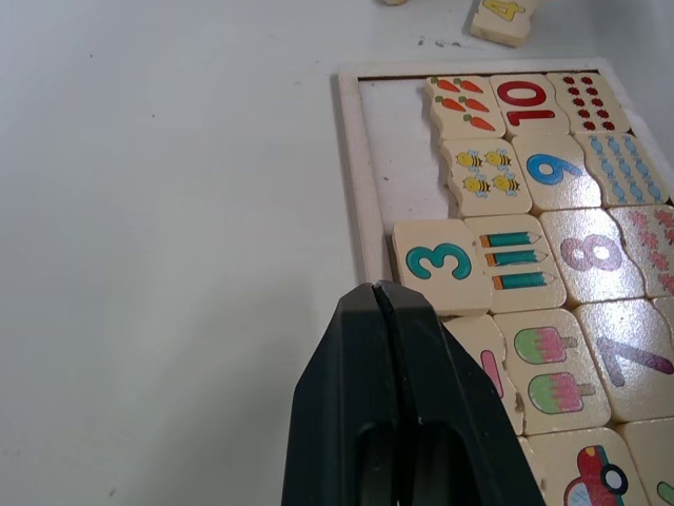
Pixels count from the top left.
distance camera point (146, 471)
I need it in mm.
approx. 111 mm

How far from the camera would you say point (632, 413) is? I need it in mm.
approx. 120 mm

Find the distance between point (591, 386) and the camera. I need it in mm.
approx. 123 mm

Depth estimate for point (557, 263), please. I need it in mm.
approx. 143 mm

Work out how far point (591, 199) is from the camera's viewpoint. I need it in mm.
approx. 156 mm

